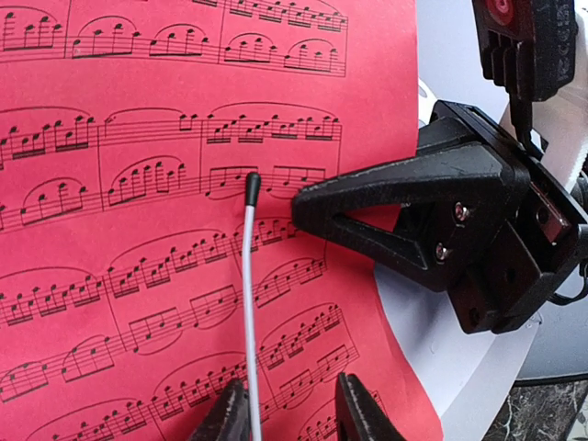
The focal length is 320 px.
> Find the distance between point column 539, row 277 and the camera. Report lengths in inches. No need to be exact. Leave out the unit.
3
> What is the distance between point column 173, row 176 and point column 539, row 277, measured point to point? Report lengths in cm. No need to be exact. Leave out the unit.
13
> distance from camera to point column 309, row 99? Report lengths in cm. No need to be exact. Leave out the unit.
10
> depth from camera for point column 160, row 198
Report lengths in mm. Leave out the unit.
96
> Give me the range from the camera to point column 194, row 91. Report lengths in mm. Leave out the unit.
87
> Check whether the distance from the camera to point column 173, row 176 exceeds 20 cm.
no
